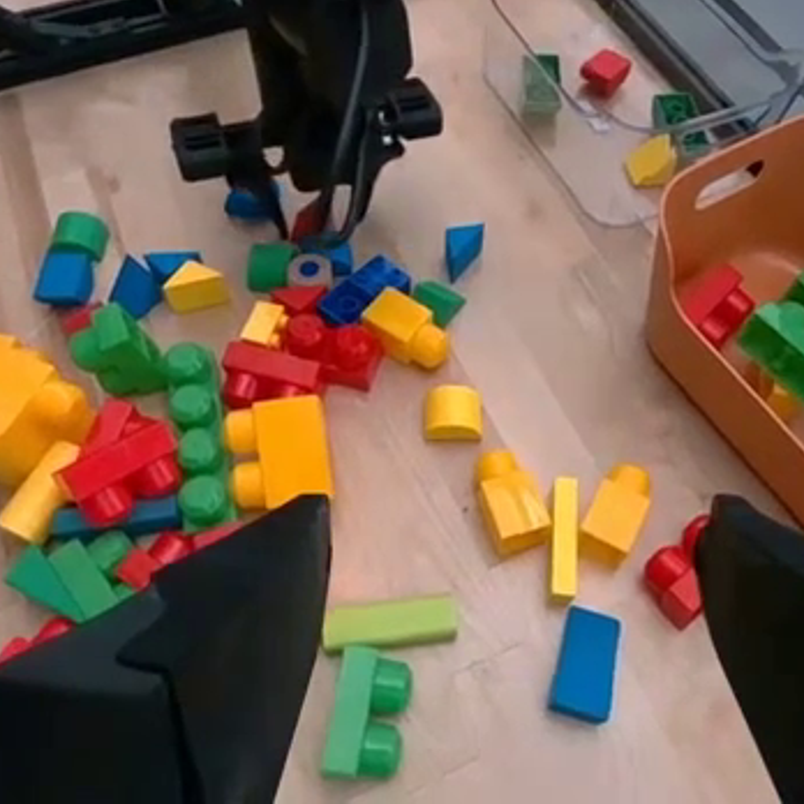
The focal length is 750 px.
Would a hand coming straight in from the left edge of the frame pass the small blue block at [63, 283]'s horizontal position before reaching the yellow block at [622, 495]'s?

yes

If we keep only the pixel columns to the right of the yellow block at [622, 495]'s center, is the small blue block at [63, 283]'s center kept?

no

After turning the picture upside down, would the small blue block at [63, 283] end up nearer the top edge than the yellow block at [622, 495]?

no

